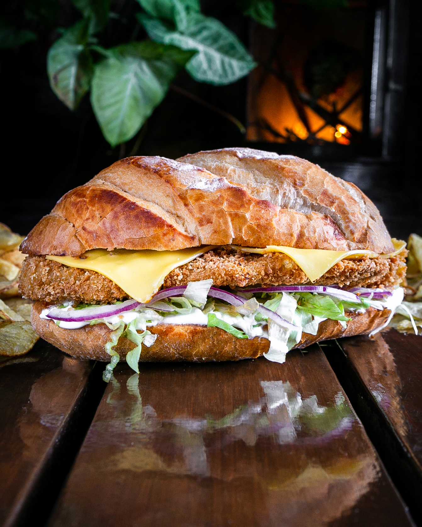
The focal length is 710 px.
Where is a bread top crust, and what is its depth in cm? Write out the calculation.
Pixel: (210, 206)
Edge pixels: (34, 227), (371, 204)
Size in the image = sqrt((371 - 34)^2 + (227 - 204)^2) = 338 px
True size: about 17.3 cm
Depth = focal length * true size / size in the image = 710 * 17.3 / 338 = 36.3 cm
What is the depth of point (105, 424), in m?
0.298
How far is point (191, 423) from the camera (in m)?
0.300
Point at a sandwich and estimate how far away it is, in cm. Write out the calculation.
Pixel: (208, 261)
Edge pixels: (21, 272), (406, 251)
Size in the image = sqrt((406 - 21)^2 + (272 - 251)^2) = 386 px
True size: about 19.5 cm
Depth = focal length * true size / size in the image = 710 * 19.5 / 386 = 35.9 cm
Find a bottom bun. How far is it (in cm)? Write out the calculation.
Pixel: (188, 339)
Edge pixels: (43, 339), (386, 318)
Size in the image = sqrt((386 - 43)^2 + (339 - 318)^2) = 344 px
True size: about 17.2 cm
Depth = focal length * true size / size in the image = 710 * 17.2 / 344 = 35.5 cm
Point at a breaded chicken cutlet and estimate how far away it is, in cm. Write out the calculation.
Pixel: (206, 268)
Edge pixels: (19, 286), (404, 268)
Size in the image = sqrt((404 - 19)^2 + (286 - 268)^2) = 385 px
True size: about 19.5 cm
Depth = focal length * true size / size in the image = 710 * 19.5 / 385 = 36.0 cm
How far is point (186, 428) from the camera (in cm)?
29.6
